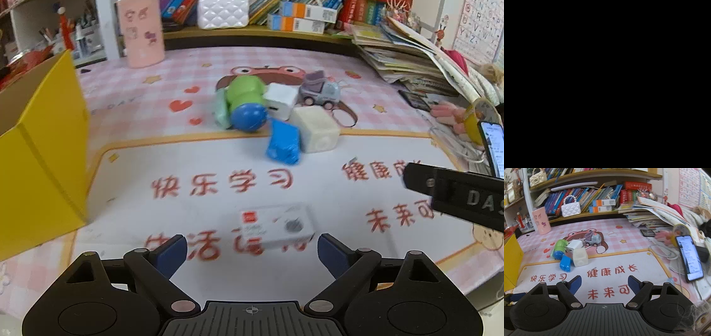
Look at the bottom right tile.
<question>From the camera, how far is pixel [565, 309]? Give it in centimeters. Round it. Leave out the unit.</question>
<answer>5</answer>
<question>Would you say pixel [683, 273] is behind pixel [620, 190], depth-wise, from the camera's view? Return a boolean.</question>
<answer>False</answer>
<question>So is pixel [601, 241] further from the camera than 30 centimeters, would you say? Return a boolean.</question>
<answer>True</answer>
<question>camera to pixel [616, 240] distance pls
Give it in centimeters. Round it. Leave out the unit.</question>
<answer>37</answer>
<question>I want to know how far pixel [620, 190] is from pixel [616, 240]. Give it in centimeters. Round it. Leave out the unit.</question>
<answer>42</answer>
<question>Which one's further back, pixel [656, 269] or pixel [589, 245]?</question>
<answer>pixel [589, 245]</answer>
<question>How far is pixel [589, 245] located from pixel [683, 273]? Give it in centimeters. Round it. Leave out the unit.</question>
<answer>34</answer>
